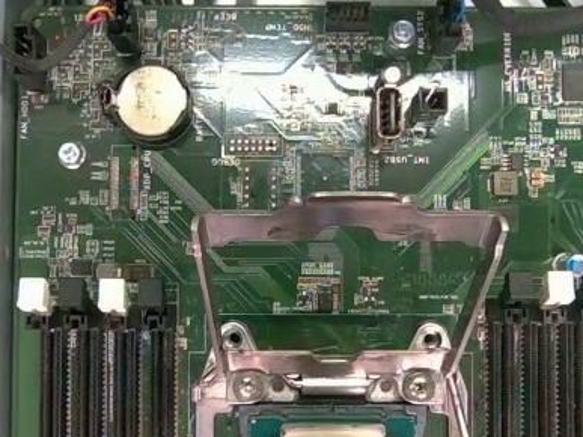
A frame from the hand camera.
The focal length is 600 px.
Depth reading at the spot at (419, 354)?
16.3 centimetres
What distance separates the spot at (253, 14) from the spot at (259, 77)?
1.9 centimetres
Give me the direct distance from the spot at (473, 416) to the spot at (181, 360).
8.3 centimetres
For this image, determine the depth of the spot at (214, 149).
17.3 centimetres
